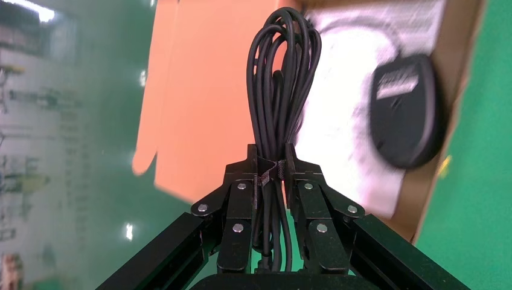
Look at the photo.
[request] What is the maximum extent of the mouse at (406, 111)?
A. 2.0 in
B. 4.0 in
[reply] B.
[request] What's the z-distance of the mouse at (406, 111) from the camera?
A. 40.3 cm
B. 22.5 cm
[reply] B.
